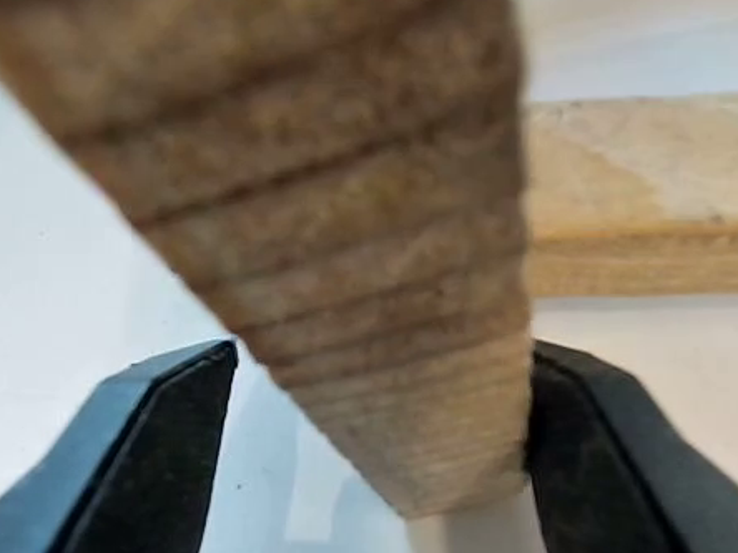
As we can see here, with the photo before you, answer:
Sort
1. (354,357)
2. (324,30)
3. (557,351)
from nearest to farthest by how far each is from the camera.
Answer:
(324,30) < (354,357) < (557,351)

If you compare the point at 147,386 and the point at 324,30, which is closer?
the point at 324,30

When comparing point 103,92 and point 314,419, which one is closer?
point 103,92

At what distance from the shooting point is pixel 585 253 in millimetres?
102

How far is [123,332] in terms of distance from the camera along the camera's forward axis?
0.139 metres

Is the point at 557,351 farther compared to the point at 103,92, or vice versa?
the point at 557,351

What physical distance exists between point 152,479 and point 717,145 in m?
0.118

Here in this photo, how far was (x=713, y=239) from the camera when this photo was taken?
0.314ft

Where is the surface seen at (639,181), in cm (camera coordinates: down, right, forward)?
(-1.9, 5.5, 10.3)

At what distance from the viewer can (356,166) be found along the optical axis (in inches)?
1.58

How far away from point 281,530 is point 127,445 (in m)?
0.049

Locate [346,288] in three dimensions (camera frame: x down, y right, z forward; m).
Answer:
(0.001, -0.002, 0.051)

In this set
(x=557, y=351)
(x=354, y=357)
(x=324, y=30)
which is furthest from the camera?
(x=557, y=351)

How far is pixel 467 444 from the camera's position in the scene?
0.234ft

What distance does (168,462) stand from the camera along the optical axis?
7.1 cm

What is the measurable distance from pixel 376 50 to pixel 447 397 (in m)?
0.042

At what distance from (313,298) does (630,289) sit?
8.5cm

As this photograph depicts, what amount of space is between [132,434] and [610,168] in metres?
0.099

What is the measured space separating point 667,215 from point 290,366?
0.081 m

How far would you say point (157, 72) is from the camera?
0.114ft

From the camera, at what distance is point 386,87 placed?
0.036 m

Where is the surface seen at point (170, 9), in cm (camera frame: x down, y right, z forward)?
(-1.6, -1.2, 3.3)

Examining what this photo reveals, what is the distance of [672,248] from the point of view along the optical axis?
0.323 feet
